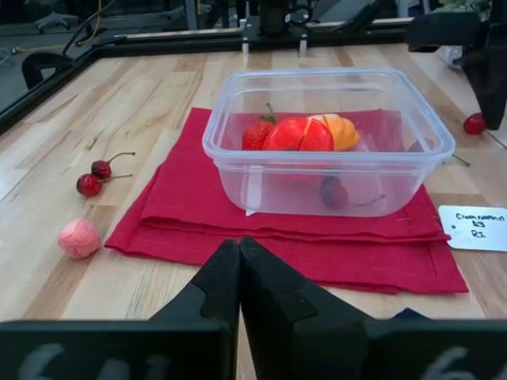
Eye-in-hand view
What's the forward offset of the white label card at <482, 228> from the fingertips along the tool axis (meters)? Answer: around 0.14m
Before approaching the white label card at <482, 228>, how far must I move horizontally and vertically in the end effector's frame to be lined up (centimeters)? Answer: 20cm right; 6cm down
